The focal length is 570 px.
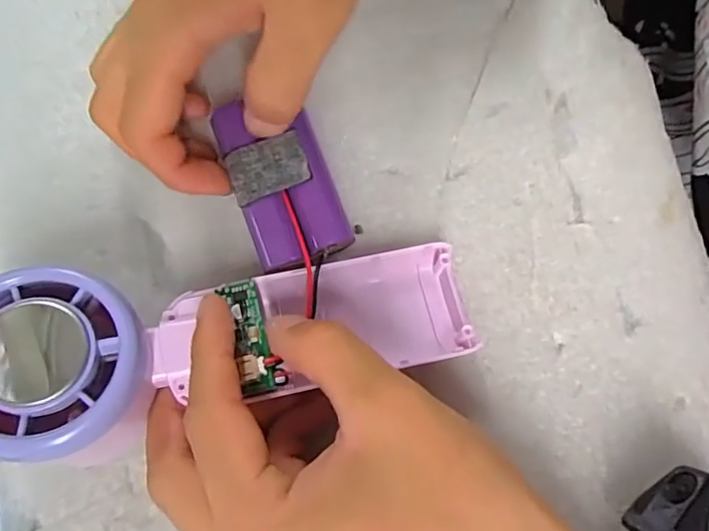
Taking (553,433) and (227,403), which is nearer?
(227,403)

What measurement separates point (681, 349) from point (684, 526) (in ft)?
0.226

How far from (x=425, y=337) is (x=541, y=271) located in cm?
5.2

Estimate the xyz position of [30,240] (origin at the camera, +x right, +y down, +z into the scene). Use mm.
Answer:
(-128, -10, 225)

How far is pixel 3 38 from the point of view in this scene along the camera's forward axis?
0.243 metres

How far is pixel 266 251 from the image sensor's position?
209 mm

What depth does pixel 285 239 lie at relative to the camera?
21.1cm

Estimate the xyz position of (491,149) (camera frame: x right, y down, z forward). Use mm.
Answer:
(55, -46, 233)

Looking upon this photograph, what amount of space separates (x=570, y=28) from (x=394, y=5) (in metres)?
0.074

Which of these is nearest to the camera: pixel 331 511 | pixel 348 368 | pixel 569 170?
pixel 331 511

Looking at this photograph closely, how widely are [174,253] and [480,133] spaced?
13.2cm

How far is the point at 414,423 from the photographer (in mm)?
152

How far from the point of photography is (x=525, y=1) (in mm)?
247

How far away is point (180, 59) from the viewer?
185mm

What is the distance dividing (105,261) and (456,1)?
18.3 cm

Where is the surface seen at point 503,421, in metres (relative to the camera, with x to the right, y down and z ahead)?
(0.054, 0.057, 0.207)

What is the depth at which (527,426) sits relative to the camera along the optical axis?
207mm

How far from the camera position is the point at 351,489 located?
0.463ft

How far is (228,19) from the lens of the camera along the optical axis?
0.180 meters

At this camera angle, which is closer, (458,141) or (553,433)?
(553,433)

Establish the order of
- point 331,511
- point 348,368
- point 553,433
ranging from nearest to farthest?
point 331,511
point 348,368
point 553,433

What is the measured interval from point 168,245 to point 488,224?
0.414ft

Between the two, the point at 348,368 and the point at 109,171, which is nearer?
the point at 348,368
